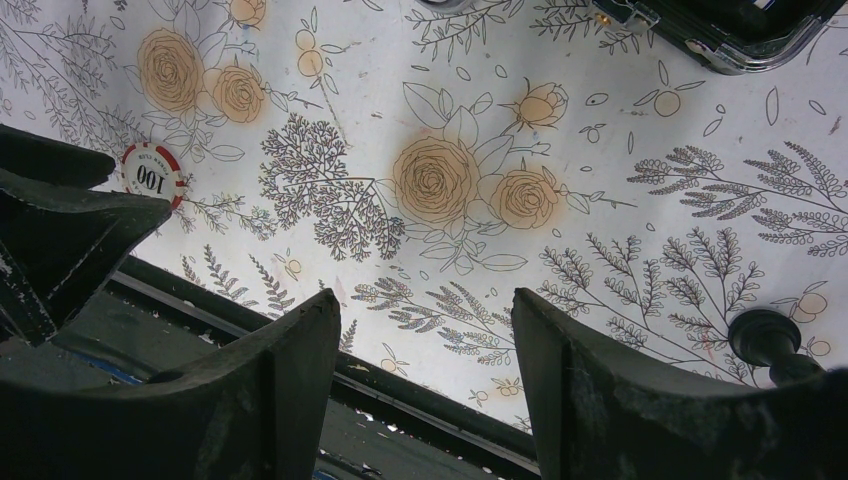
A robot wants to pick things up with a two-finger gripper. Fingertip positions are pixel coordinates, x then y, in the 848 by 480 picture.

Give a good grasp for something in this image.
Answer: [[744, 298], [785, 378]]

